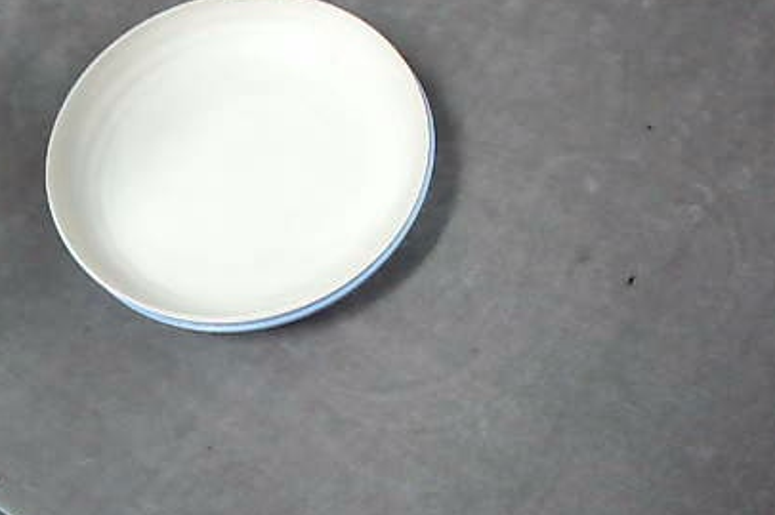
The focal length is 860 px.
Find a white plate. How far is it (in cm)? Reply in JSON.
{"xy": [239, 155], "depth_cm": 47.4}
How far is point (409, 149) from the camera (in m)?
0.45
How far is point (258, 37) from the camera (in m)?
0.49
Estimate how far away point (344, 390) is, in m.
0.42
